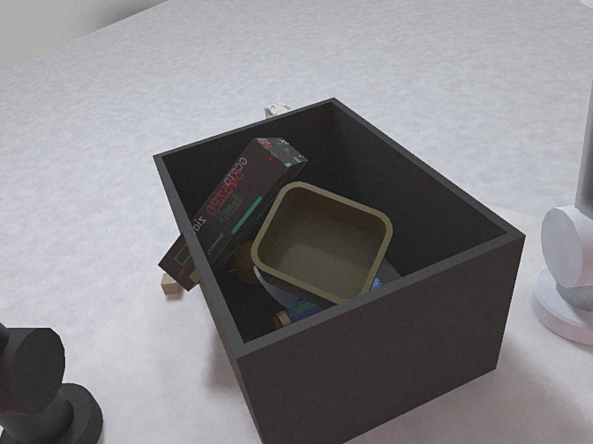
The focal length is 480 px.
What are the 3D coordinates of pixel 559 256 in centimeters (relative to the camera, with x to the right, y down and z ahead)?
(31.9, 4.2, 60.1)

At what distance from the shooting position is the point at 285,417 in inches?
18.92

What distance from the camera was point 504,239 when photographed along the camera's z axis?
0.476 m

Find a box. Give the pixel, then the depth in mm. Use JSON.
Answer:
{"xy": [235, 207], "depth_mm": 589}

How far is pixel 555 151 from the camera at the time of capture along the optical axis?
2253 millimetres

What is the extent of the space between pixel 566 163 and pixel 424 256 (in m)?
1.840

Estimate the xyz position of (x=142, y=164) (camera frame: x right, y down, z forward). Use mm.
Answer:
(-862, -324, 2651)

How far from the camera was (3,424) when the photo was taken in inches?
20.48

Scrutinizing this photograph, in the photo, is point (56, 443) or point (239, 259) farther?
point (239, 259)

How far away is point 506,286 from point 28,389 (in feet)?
1.670

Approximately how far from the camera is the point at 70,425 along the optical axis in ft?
1.887

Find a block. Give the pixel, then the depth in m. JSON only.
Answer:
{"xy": [169, 284], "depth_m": 0.768}

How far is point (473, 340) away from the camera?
0.549 meters

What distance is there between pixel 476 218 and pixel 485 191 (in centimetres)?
168.1

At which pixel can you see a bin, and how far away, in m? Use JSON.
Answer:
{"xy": [320, 245], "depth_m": 0.598}

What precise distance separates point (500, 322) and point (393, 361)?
141mm

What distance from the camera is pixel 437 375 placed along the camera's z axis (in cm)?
56.1

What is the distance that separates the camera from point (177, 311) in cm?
75.0

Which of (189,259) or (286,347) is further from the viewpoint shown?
(189,259)
